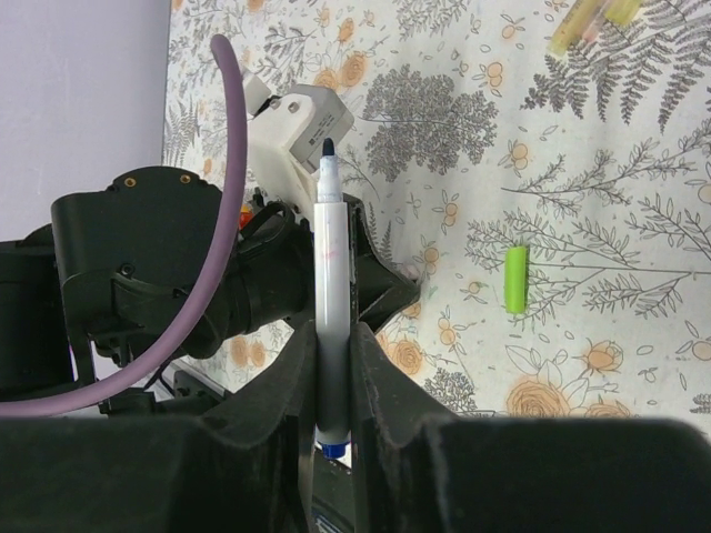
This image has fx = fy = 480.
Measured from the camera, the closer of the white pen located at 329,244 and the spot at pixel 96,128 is the white pen located at 329,244.
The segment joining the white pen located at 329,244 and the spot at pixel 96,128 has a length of 767 millimetres.
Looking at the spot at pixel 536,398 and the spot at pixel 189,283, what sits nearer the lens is the spot at pixel 189,283.
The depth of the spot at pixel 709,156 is 240 millimetres.
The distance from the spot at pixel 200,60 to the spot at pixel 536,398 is 578 millimetres.
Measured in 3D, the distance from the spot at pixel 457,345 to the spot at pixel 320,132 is 180 millimetres.
